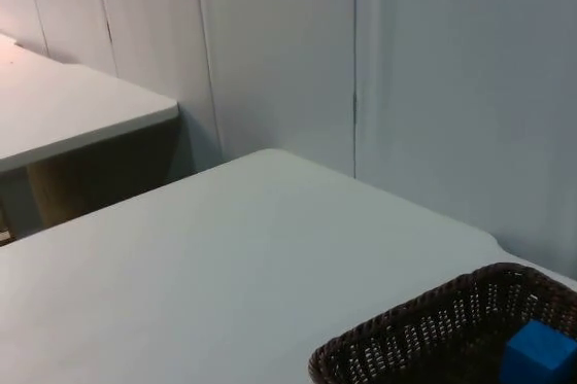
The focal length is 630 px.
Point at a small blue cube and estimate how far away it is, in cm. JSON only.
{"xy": [539, 355], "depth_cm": 58.2}
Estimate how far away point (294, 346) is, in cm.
69.8
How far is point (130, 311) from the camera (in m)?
0.76
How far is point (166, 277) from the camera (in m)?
0.81
